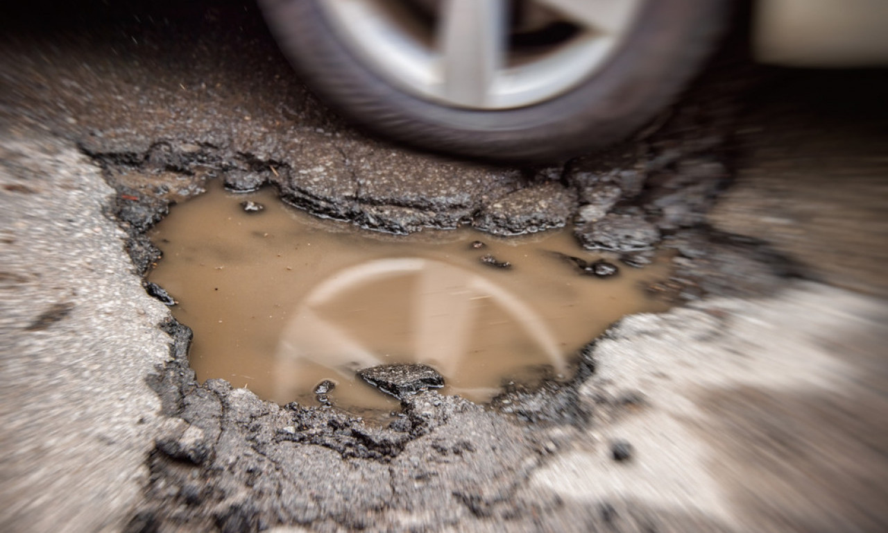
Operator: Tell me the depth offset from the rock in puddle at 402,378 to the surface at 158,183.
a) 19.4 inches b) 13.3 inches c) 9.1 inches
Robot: c)
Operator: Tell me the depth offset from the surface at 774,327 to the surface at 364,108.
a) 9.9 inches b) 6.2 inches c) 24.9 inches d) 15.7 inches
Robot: a)
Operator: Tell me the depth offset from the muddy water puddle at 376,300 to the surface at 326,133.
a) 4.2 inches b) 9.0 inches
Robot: b)
